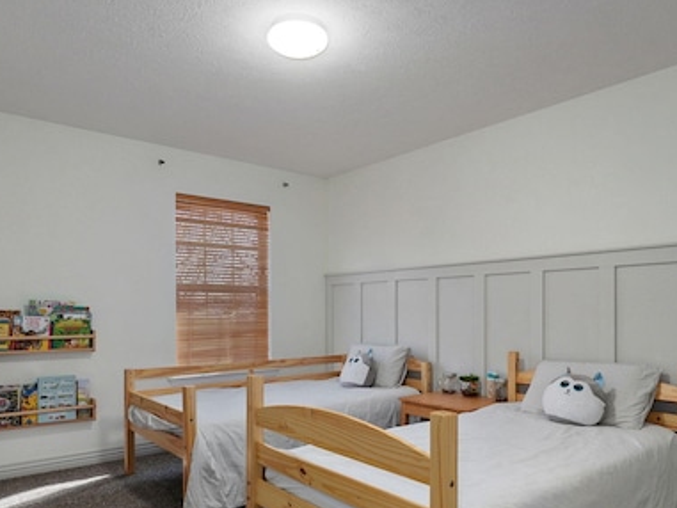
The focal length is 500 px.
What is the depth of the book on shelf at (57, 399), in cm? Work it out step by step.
Edge pixels: (58, 375), (57, 422)
Real span ≈ 31.9 cm
Apparent span = √((58 - 57)² + (422 - 375)²) = 47 px
Depth = focal length · real span / apparent span = 500 · 31.9 / 47 = 339.4 cm
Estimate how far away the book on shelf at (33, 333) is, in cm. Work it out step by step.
Edge pixels: (11, 336), (50, 336)
Real span ≈ 26.5 cm
Apparent span = 50 - 11 = 39 px
Depth = focal length · real span / apparent span = 500 · 26.5 / 39 = 339.7 cm
